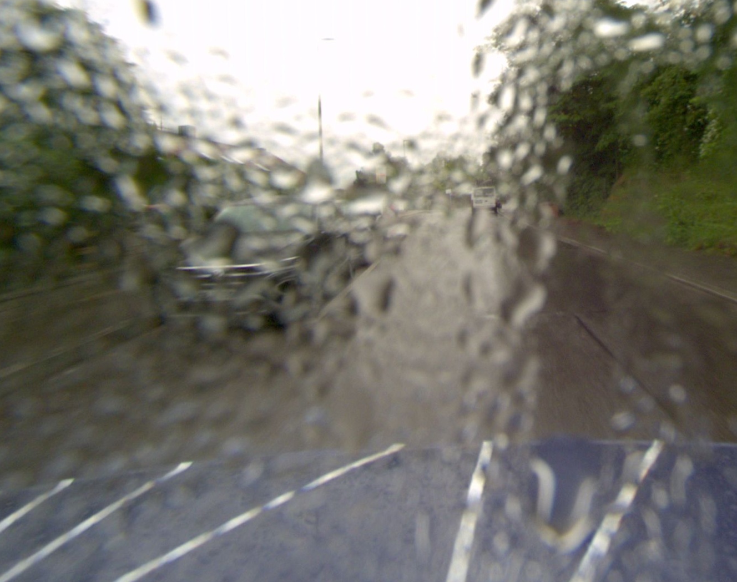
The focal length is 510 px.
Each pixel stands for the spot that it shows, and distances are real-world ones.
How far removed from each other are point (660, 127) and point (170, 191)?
36.1 ft

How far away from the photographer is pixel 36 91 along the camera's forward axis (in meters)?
7.43

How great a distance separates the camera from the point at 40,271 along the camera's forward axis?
8253 millimetres

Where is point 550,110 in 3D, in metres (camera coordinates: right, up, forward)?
(6.92, 6.74, 17.44)

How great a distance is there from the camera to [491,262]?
11540 millimetres

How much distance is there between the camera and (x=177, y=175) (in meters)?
10.9

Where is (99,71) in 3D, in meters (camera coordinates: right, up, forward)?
(-3.81, 3.27, 8.08)

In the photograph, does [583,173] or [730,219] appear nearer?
[730,219]

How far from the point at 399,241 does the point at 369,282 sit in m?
7.50

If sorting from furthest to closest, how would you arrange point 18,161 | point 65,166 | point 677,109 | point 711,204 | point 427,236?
point 427,236 > point 677,109 > point 711,204 > point 65,166 > point 18,161

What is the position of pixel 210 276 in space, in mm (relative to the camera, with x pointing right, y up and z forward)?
(-1566, 201, 5984)

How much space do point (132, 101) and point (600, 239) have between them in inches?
454

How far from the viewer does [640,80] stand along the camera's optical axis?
11968 mm

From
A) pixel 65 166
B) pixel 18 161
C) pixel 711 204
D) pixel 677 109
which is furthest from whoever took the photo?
pixel 677 109

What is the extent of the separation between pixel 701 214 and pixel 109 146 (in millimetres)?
10563

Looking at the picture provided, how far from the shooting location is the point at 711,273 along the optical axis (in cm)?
731

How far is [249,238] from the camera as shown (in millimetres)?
8413

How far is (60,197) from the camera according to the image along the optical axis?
25.2 feet

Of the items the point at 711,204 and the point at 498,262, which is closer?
the point at 711,204

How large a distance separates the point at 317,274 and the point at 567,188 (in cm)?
1727

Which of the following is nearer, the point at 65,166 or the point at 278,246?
the point at 278,246

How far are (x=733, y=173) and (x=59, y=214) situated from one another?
37.1ft

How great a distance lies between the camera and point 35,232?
289 inches
